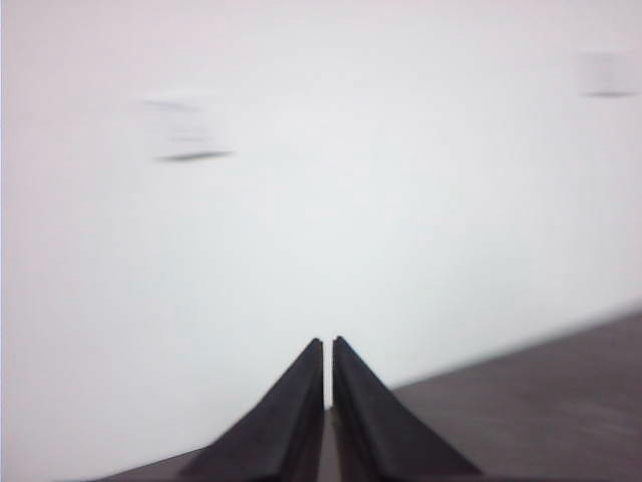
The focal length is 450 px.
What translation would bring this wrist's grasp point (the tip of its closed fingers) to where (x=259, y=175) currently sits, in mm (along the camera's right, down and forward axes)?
(-112, -136, 604)

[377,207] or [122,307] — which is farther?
[377,207]

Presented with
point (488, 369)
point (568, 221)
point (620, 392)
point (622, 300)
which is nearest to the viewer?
point (620, 392)

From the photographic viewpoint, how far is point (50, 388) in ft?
2.194

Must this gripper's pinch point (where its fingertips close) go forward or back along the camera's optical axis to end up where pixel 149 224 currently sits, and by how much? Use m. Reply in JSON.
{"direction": "forward", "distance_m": 0.560}

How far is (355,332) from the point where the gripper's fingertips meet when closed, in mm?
706

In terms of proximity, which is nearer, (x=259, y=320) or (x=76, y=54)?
(x=76, y=54)

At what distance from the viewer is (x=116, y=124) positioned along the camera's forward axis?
65.4 cm

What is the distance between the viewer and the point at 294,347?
0.779m

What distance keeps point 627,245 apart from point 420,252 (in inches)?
20.38

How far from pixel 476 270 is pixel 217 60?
59.5 centimetres

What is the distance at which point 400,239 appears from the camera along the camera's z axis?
2.703 feet

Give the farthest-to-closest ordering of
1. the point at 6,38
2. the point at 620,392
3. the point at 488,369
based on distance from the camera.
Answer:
the point at 488,369, the point at 620,392, the point at 6,38

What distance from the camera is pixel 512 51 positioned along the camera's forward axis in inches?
33.79

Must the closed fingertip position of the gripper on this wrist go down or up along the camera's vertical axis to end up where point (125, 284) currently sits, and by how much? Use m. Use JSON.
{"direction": "down", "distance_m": 0.035}

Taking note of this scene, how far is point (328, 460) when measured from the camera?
685 millimetres

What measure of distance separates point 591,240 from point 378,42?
2.013 ft

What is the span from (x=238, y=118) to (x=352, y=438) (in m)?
0.678

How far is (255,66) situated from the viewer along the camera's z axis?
27.88 inches

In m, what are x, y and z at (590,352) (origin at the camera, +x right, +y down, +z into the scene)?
(0.506, 0.216, 0.886)

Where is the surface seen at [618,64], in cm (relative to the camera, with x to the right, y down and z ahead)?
(59.6, -36.4, 93.9)

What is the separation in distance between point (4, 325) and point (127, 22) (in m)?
0.460

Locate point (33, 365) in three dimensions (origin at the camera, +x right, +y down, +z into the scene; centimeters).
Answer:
(-42.4, 17.8, 65.7)

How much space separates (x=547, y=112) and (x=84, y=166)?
82.6 cm

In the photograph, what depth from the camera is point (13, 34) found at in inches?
23.68

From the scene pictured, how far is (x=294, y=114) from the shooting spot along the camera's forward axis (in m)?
0.737

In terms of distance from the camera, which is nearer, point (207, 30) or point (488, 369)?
point (207, 30)
